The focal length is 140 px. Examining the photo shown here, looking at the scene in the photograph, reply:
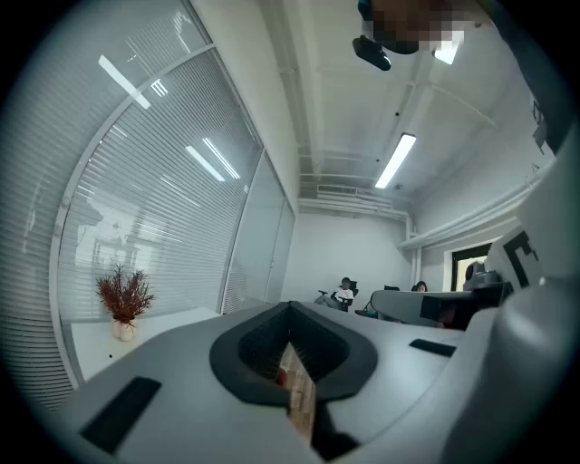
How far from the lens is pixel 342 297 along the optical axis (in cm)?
242.7

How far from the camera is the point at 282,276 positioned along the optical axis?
2848mm

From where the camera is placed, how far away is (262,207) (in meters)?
1.599

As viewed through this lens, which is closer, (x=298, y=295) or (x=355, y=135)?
(x=355, y=135)

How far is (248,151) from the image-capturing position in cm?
117.1

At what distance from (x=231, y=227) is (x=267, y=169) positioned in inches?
35.67

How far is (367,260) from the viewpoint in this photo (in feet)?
9.908

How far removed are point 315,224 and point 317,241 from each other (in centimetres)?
44.4

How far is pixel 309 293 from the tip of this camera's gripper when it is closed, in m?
3.201

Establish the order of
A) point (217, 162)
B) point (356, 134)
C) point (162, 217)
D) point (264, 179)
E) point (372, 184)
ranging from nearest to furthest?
point (162, 217)
point (217, 162)
point (264, 179)
point (356, 134)
point (372, 184)

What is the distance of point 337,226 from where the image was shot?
130.77 inches

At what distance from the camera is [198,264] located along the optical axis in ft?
2.618

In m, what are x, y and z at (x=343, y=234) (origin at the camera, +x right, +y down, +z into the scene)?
(1.343, 0.045, 3.249)

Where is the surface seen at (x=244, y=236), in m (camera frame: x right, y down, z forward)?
(-0.434, 0.036, 1.295)

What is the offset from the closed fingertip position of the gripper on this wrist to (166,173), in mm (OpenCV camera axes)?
(-616, -347, 403)

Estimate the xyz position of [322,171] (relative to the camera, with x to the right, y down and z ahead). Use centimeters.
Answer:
(78.8, -143.5, 301.9)

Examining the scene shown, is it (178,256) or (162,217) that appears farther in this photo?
(178,256)

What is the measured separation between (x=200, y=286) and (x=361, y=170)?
339.9cm

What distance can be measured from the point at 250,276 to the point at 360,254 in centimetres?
268.7

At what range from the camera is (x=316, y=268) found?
3.099 m

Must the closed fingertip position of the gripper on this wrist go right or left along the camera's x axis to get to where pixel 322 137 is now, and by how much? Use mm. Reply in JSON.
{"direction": "right", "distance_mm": 597}

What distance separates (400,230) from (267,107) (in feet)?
13.065

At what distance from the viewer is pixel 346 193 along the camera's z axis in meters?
2.816

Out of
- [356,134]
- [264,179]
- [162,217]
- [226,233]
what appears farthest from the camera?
[356,134]

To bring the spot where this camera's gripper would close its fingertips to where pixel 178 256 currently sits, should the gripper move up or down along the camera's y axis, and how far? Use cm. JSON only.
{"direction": "down", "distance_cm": 8.6}

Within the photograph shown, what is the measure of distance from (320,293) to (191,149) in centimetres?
325.2

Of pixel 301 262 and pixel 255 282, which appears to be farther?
pixel 301 262
